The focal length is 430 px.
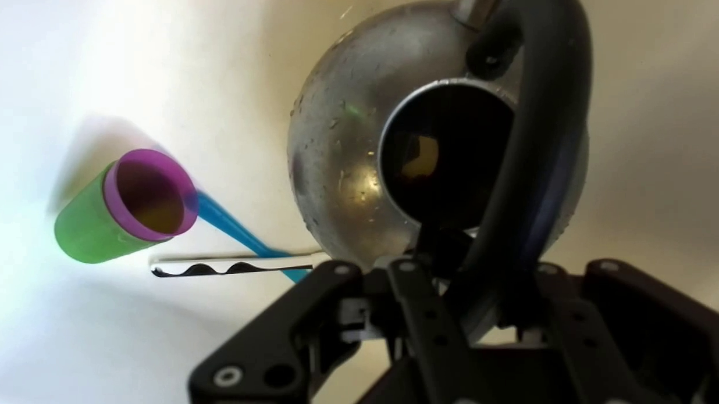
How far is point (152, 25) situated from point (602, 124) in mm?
358

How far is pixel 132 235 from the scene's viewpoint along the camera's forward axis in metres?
0.33

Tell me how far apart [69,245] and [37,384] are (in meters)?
0.11

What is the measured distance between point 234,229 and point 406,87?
27.3 centimetres

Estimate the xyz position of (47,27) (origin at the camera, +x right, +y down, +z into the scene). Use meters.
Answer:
(-0.227, -0.127, 0.313)

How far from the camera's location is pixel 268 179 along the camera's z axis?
388 millimetres

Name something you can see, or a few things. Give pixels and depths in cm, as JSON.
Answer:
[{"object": "handle", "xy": [548, 112], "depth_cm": 9.8}]

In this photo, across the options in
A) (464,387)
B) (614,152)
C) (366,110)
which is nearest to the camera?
(464,387)

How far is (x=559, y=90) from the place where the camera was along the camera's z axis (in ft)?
0.32

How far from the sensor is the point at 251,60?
1.097ft

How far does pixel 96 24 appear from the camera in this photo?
316 mm

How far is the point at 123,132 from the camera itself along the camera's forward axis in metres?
0.36

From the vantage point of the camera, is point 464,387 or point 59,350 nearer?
point 464,387

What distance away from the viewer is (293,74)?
34.0 cm

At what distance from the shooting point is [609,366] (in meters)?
0.08

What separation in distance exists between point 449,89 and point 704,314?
128 mm

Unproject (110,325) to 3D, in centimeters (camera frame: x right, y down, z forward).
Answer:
(-23.0, 11.5, 39.5)

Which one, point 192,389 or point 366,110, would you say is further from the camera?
point 366,110
